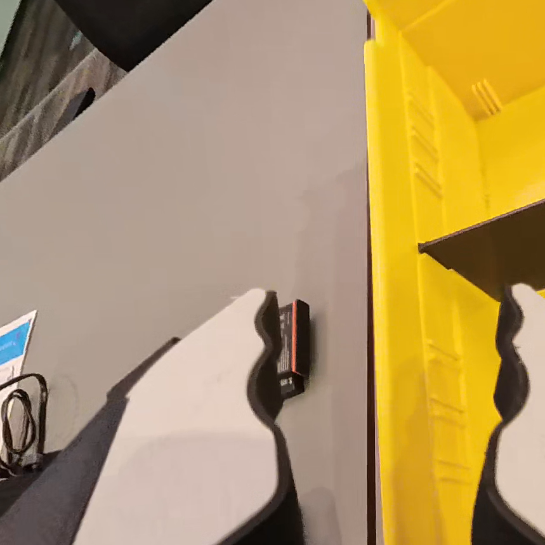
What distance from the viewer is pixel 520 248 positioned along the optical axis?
0.681 feet

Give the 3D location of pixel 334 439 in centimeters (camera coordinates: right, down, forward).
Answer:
(4.2, 11.2, 32.5)

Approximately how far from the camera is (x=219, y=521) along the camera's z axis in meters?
0.068

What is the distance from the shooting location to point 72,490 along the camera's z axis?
78 mm

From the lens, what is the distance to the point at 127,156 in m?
0.761

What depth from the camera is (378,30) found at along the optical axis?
0.271 metres

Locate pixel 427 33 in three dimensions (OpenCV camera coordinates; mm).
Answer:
(87, -127, 281)

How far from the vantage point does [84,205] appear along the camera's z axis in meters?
0.812

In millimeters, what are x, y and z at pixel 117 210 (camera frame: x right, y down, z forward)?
(-179, -70, 717)

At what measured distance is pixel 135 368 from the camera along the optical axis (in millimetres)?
529

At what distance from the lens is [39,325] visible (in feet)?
2.510

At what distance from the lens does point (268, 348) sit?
10.3 centimetres
